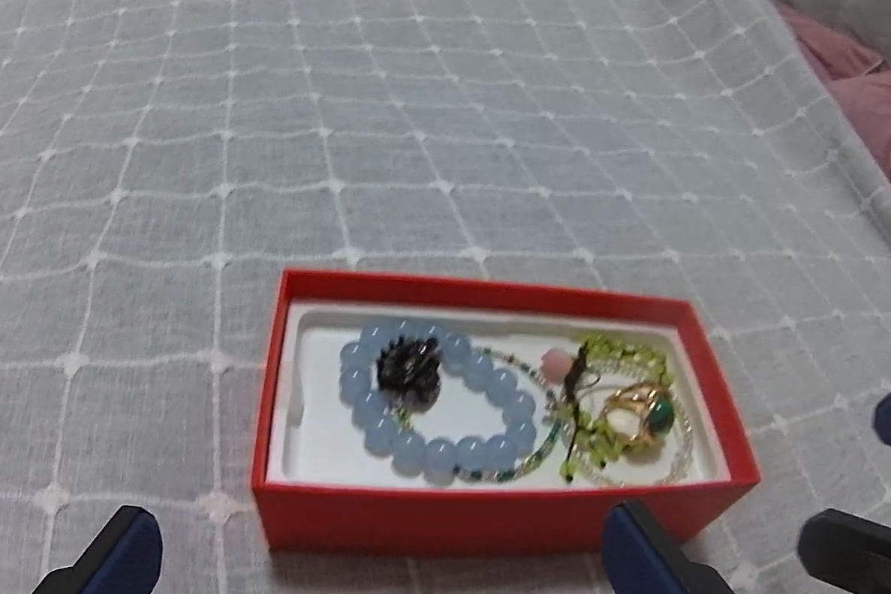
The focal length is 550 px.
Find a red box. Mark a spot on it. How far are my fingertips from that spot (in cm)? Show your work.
Where the fingertips would meet: pixel (383, 485), depth ≈ 13.1 cm
Red box: pixel (495, 520), depth ≈ 16.7 cm
Ahead = object depth − fingertip depth = 16.7 − 13.1 = 3.6 cm
Right of the fingertips ≈ 3.6 cm
Down from the fingertips ≈ 2.3 cm
Total distance = √(ahead² + right² + down²) = √(3.6² + 3.6² + 2.3²) = 5.6 cm
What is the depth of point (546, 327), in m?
0.221
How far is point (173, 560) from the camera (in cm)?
18.1
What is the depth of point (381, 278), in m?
0.211
